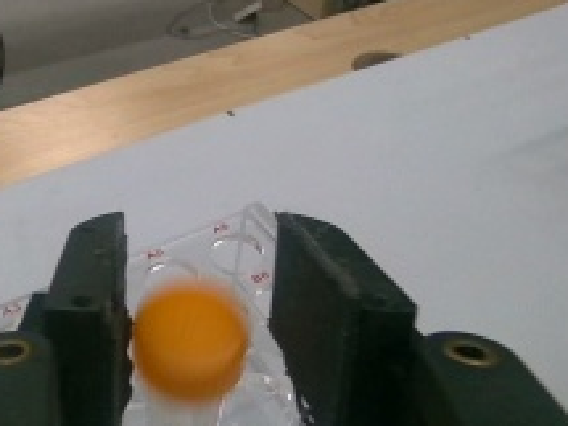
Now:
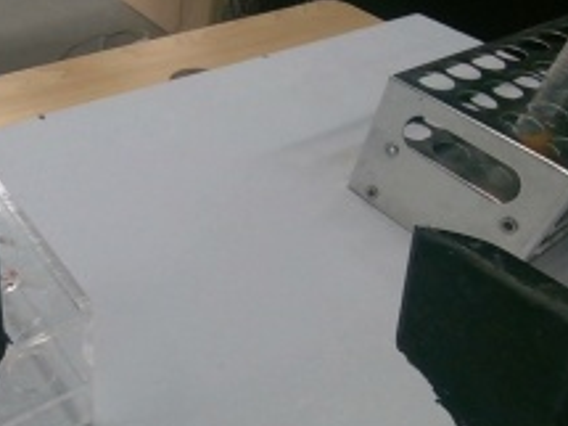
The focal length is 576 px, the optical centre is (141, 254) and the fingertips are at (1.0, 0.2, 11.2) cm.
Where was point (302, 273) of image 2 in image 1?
[564, 307]
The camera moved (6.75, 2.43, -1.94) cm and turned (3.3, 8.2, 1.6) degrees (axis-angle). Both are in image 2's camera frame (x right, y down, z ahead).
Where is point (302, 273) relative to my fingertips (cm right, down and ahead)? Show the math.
Same point in image 1: (564, 307)
Lens distortion: small
Without the rotation = (564, 307) rotated by (-3.3, -8.2, -1.6) degrees = (452, 325)
Disparity in x = 452 - 302 = 150 px
Pixels from centre = 452 - 141 = 311 px
Depth = (focal length * move right - pixels from centre * move ahead) / disparity = (576 * 6.75 - 311 * (-1.94)) / 150 = (3888 - (-603.34)) / 150 = 4491.34 / 150 = 29.9 cm
Right of the camera = (x - centre x) * depth / focal length = (302 - 141) * 29.9 / 576 = 8.4 cm
Down from the camera = (y - centre y) * depth / focal length = (273 - 254) * 29.9 / 576 = 1.0 cm
From the fingertips = (right, down, depth) - fingertips = (8.4, 1.0, 29.9) - (1.0, 0.2, 11.2) = (7.4, 0.8, 18.7) cm
Between the fingers? no
